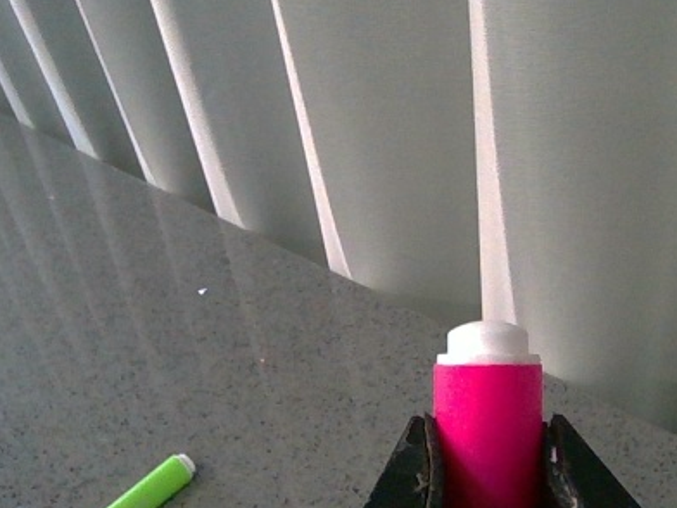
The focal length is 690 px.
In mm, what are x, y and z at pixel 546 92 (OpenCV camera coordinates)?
(92, -72, 300)

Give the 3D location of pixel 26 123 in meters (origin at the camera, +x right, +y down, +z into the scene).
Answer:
(-0.434, -0.182, 1.020)

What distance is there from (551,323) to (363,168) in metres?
0.16

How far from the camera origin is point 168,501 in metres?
0.36

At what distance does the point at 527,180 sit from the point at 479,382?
10.03 inches

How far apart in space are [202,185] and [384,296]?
27.4cm

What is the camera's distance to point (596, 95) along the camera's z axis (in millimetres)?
301

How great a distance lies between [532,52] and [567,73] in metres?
0.02

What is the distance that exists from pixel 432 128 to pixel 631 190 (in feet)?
0.42

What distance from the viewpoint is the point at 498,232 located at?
35.5 centimetres

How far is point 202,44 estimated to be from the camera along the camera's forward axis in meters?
0.52

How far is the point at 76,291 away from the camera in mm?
570

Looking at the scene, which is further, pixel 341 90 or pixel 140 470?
pixel 341 90

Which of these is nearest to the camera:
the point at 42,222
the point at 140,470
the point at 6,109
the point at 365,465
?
the point at 365,465

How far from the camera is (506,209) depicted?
33.6cm

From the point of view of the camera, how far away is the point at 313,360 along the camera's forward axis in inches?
17.21

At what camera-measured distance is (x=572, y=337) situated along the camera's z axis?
1.252 ft

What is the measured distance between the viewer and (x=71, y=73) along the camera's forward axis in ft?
2.58

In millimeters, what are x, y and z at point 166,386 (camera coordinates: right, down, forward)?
(-107, 83, 442)

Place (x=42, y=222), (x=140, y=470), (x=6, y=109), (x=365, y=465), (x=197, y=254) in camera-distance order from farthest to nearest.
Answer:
1. (x=6, y=109)
2. (x=42, y=222)
3. (x=197, y=254)
4. (x=140, y=470)
5. (x=365, y=465)

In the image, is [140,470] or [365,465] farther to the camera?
[140,470]

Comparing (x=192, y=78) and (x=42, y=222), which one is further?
(x=42, y=222)

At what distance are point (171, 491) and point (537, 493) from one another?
30.9 centimetres
